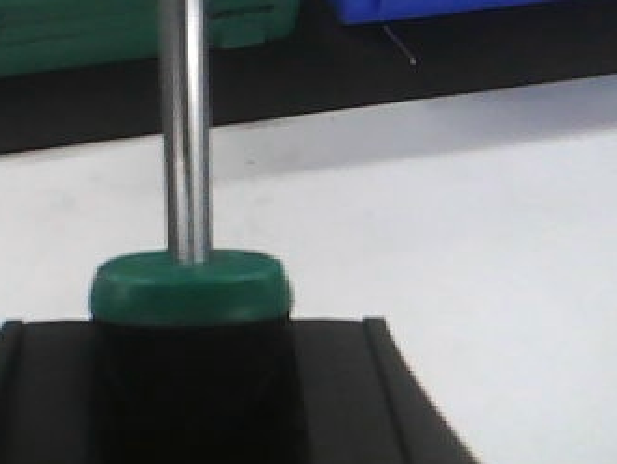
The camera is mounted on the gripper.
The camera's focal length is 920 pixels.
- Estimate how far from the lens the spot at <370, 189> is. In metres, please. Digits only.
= 0.679
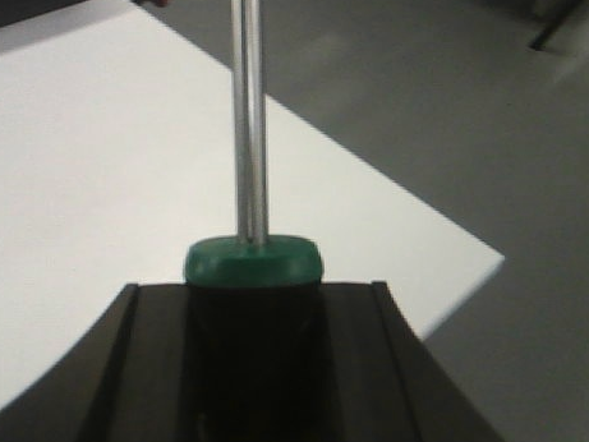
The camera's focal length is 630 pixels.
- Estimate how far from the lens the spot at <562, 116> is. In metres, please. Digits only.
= 2.090
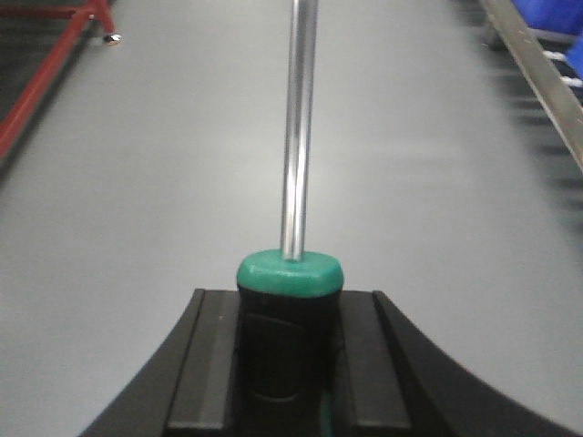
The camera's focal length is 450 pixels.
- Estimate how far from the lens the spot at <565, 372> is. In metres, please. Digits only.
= 1.168
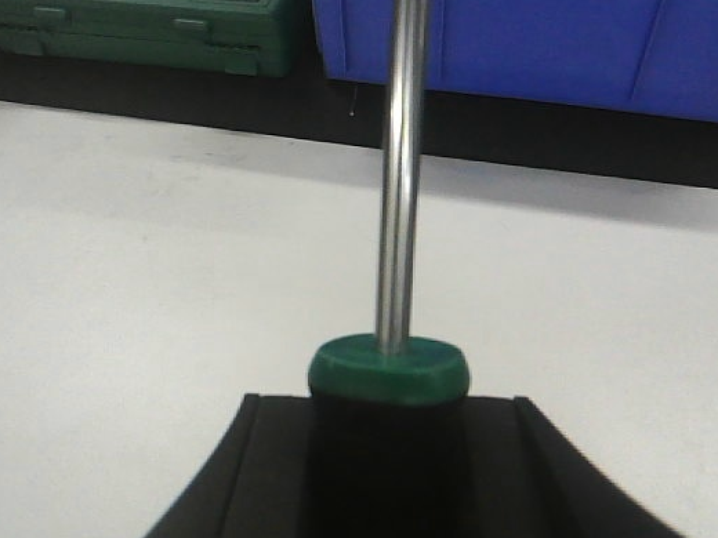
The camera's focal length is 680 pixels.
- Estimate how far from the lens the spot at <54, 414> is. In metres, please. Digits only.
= 0.515
